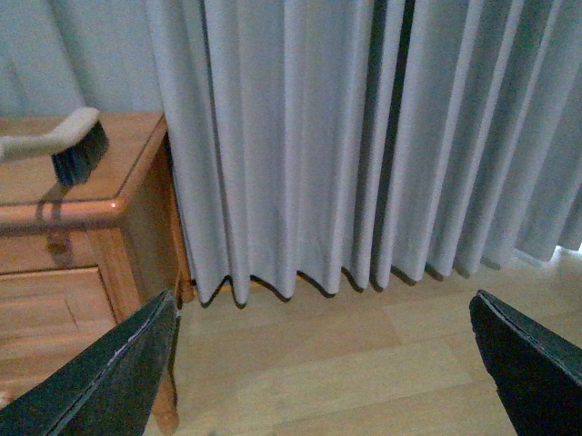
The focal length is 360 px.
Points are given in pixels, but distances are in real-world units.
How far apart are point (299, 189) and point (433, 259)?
19.60 inches

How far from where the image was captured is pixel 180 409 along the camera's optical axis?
74.6 cm

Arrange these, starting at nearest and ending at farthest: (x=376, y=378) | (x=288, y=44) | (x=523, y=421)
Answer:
(x=523, y=421) → (x=288, y=44) → (x=376, y=378)

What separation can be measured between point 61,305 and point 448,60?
833 mm

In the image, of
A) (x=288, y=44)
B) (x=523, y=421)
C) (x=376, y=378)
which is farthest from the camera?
(x=376, y=378)

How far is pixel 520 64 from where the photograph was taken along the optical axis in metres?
0.780

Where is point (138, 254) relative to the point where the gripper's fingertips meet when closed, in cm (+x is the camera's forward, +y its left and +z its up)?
(41.7, 22.6, -2.4)

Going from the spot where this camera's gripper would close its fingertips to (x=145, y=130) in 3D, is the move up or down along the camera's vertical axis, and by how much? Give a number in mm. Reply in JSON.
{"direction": "up", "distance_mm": 189}

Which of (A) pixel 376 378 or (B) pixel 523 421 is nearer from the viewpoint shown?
(B) pixel 523 421

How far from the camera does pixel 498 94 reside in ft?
2.731

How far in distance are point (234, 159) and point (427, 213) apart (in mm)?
514

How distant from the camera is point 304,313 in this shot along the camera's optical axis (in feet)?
3.197

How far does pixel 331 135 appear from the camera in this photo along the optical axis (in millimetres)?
813

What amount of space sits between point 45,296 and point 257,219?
0.487 meters

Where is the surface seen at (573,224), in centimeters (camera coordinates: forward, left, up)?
(105.7, -83.3, -0.7)

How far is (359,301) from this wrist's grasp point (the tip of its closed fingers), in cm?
95.0

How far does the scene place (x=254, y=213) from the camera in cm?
87.7

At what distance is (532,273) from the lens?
3.661 ft

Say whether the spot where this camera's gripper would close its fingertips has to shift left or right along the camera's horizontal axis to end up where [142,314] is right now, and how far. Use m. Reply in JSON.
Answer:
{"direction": "left", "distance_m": 0.043}

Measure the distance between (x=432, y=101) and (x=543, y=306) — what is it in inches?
26.31

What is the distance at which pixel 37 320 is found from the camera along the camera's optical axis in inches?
19.86

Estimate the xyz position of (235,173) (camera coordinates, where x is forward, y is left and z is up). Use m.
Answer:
(0.765, 0.118, 0.104)

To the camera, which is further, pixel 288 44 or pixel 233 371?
pixel 233 371

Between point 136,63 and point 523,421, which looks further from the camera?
point 136,63

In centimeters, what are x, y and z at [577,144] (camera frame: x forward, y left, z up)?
(89.6, -71.7, 19.4)

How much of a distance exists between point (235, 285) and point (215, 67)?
1.721ft

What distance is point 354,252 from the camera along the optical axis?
970 mm
